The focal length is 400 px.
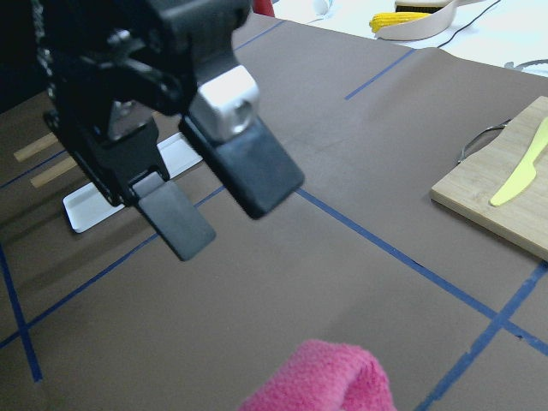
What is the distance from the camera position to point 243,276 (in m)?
0.49

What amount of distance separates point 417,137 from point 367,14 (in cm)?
71.6

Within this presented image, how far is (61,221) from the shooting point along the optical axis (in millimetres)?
663

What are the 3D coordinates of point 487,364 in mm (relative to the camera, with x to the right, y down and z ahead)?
(190, 143, 352)

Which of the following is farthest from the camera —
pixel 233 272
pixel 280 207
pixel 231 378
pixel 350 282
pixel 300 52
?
pixel 300 52

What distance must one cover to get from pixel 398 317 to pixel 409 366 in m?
0.05

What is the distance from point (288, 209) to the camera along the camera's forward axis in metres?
0.55

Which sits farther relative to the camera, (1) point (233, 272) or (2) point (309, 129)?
(2) point (309, 129)

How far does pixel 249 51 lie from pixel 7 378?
2.590ft

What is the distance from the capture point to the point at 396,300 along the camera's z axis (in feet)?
1.36

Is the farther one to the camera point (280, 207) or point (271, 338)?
point (280, 207)

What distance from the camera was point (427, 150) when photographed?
1.844 feet

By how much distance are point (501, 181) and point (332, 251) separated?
0.22m

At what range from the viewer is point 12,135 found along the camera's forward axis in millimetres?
955

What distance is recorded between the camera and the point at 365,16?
1133mm

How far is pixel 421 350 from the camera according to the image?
37.5 cm

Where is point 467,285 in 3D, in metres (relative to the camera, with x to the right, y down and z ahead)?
(0.198, 0.084, 0.408)

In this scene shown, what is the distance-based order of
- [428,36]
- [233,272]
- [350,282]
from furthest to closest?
[428,36]
[233,272]
[350,282]

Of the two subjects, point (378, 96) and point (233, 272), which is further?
point (378, 96)

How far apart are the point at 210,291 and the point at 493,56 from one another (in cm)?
79.3

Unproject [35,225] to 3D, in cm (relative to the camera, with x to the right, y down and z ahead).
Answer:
(-40.8, 3.7, 67.3)

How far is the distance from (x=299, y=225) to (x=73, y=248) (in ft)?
1.16

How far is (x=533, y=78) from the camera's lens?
0.61 m
